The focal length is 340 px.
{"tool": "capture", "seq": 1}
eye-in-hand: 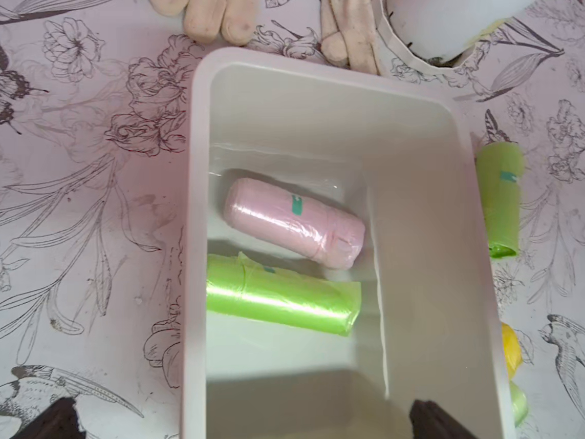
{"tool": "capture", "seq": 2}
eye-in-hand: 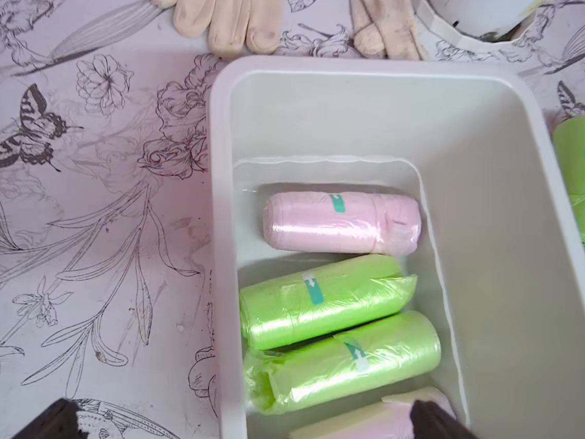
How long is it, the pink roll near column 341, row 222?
about 0.137 metres
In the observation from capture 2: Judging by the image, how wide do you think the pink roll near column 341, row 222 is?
about 0.050 metres
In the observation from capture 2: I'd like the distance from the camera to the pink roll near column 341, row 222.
about 0.288 metres
